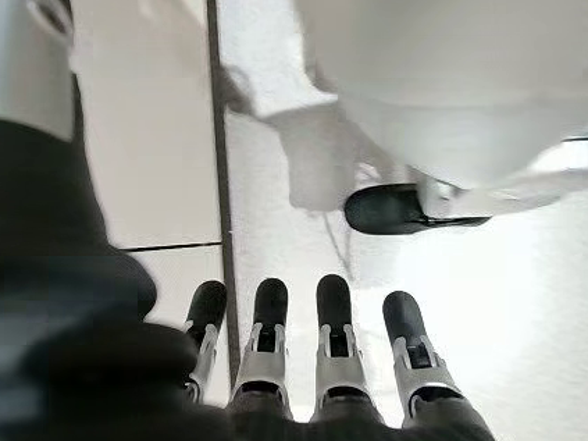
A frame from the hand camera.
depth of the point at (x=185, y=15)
Approximately 513 mm.
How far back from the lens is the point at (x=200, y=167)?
Approximately 521 mm.
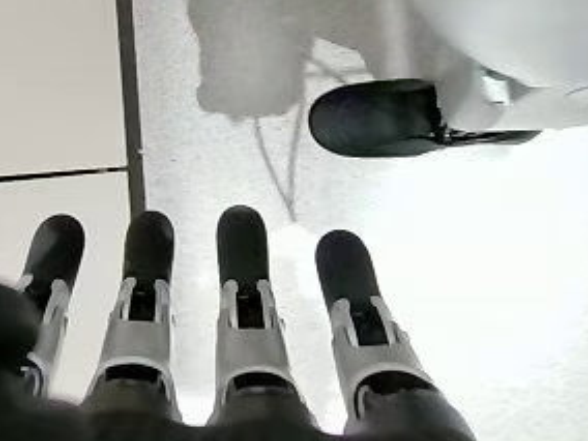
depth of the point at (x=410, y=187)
Approximately 581 mm.
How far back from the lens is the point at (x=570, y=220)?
Approximately 573 mm.
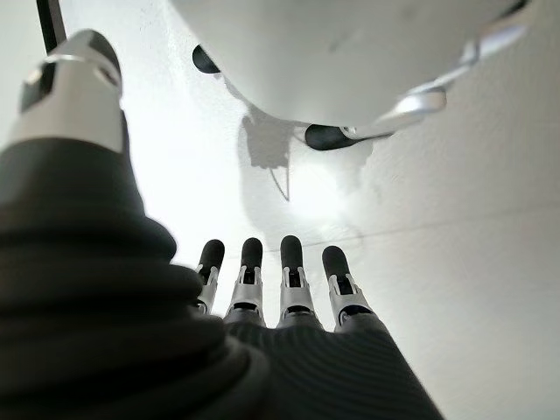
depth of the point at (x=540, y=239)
Approximately 580 mm.
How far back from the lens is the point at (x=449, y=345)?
Approximately 609 mm.
